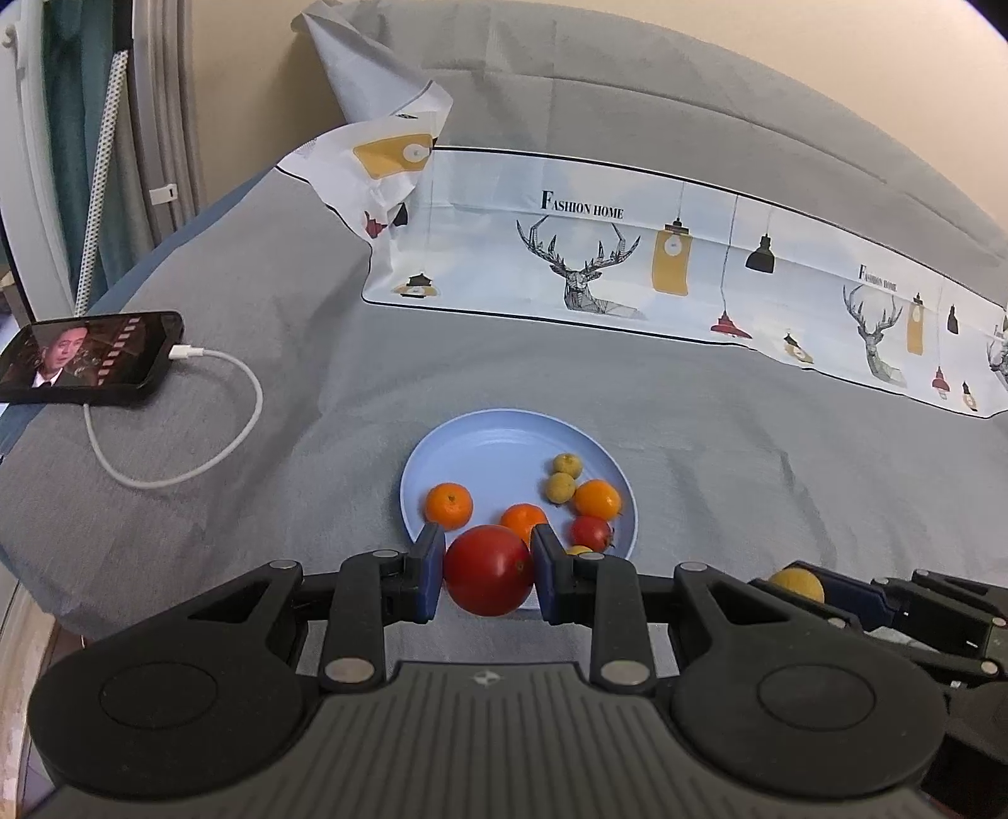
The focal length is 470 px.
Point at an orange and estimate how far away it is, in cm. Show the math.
Pixel: (449, 501)
Opposite edges: (427, 495), (471, 516)
Size in the image = √((471 − 427)² + (516 − 495)²) = 49 px
Actual size ≈ 3.7 cm
Distance from the camera = focal length × actual size ÷ size in the image = 470 × 3.7 ÷ 49 = 35.5 cm
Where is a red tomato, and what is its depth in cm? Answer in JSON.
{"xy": [488, 564], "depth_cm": 12.5}
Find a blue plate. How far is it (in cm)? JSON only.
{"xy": [502, 453], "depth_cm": 43.0}
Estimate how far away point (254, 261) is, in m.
0.351
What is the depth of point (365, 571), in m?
0.094
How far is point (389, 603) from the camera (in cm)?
9.8
